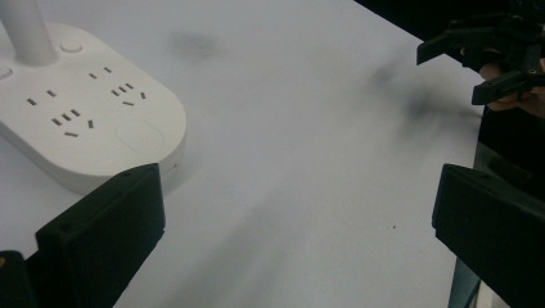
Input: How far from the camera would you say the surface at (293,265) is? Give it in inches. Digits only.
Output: 7.9
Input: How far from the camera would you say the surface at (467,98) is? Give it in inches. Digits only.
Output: 17.4
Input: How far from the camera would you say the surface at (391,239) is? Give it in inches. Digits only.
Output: 9.3
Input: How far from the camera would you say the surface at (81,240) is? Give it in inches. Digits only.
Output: 2.2
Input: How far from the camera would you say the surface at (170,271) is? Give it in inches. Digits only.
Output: 6.9
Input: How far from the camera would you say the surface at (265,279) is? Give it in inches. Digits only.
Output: 7.4
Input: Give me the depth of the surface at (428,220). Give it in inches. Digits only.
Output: 10.4
